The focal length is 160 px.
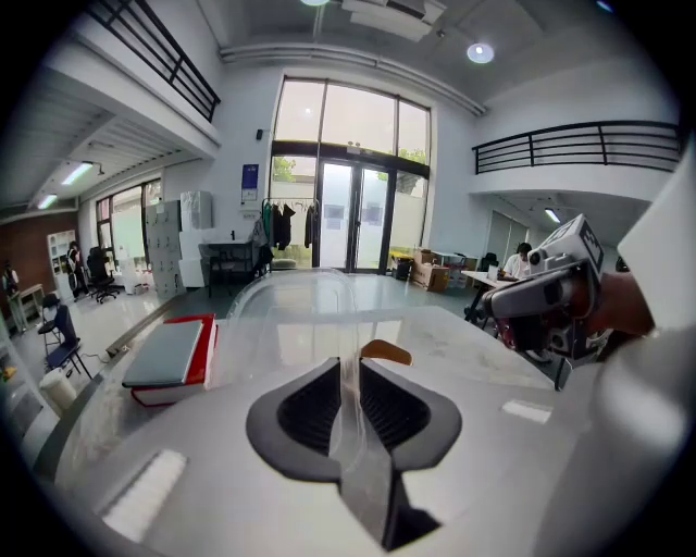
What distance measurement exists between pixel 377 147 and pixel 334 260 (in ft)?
8.827

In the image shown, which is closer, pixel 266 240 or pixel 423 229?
pixel 266 240

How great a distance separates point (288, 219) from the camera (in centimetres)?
274.7

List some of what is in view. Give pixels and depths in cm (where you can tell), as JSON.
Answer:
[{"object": "tan bowl", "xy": [386, 351], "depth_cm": 39.2}, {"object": "clear plastic container", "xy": [295, 317]}]

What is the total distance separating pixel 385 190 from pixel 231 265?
3.378 m

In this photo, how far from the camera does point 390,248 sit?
12.330 ft

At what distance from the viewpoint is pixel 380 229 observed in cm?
358.5

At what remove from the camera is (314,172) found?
289.1cm

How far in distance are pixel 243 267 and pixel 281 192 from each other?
161.8 cm

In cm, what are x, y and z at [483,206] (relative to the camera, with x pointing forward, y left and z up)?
(353.3, -375.9, 199.2)

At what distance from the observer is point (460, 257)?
3.231m

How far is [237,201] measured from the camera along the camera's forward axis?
8.228ft

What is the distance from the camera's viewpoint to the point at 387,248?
12.200 feet

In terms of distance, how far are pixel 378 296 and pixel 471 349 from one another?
2360mm

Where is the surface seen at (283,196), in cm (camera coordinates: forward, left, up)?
(291.2, 124.2, 161.3)

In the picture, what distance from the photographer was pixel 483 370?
1.124ft

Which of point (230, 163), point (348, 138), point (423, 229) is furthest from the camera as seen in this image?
point (423, 229)

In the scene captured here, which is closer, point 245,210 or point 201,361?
point 201,361
